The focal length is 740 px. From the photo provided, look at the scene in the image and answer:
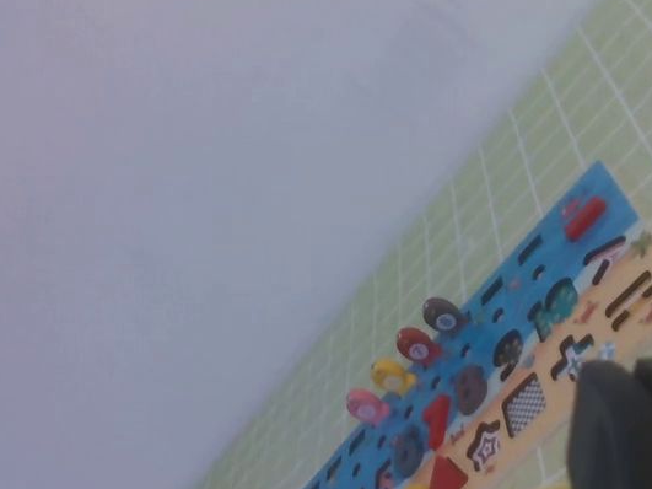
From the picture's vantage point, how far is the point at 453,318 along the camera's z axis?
58.8 cm

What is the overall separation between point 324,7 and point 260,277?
0.32 metres

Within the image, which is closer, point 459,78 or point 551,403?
point 551,403

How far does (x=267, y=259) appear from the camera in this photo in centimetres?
87.9

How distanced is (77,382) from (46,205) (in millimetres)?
249

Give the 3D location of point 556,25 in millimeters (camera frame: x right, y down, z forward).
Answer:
(221, -210, 721)

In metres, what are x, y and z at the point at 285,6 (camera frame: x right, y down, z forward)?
(-0.039, -0.231, 0.736)

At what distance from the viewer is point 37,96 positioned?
799 millimetres

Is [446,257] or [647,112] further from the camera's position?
[446,257]

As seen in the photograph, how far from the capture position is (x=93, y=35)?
0.77 meters

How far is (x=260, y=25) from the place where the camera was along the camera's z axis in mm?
747

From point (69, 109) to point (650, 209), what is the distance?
23.43 inches

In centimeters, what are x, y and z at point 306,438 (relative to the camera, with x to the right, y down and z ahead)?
(-2.1, 21.1, 80.0)

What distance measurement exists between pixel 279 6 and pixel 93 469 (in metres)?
0.68

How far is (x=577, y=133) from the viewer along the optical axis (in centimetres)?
60.0

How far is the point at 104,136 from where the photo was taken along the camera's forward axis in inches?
32.06

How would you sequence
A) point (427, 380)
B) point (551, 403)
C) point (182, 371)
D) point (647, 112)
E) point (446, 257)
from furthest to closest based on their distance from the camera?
point (182, 371)
point (446, 257)
point (427, 380)
point (647, 112)
point (551, 403)

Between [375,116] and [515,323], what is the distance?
332 mm

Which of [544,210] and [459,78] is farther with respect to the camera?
[459,78]

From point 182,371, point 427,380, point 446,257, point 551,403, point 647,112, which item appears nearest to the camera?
point 551,403

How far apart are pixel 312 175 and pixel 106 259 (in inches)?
10.56

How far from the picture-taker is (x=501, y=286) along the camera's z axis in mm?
571

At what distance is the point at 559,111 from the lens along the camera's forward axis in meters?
0.65
